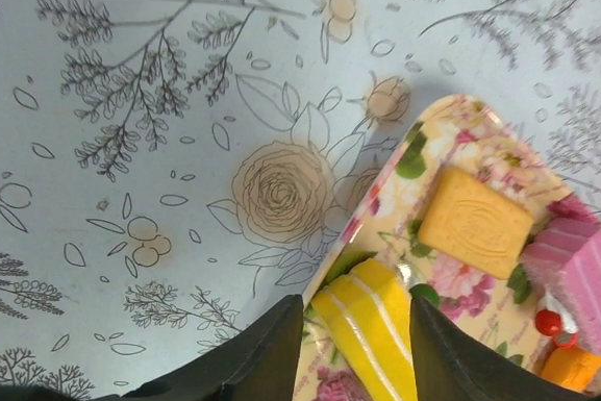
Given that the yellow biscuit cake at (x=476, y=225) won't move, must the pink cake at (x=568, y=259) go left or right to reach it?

left

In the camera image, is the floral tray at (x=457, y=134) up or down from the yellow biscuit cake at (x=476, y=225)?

up

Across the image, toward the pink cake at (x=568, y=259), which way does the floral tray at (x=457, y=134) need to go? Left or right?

right

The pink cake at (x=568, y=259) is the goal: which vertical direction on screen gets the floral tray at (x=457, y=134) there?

down

